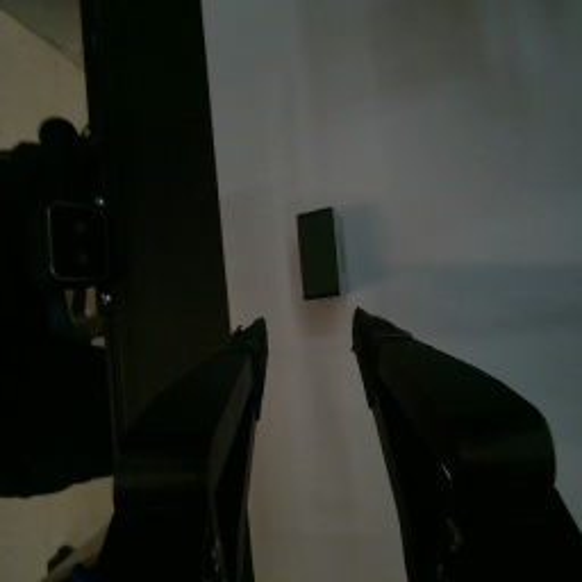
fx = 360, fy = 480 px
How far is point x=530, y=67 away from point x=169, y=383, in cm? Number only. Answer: 27.9
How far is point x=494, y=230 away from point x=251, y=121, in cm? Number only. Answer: 16.5
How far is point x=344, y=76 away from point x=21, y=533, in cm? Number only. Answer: 171.3
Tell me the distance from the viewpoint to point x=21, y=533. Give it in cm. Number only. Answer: 132.7
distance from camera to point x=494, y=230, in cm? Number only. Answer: 20.5
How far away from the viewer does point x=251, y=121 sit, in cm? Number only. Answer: 24.8
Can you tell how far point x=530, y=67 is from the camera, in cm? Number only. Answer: 20.1
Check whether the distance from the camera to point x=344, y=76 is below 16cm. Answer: No.
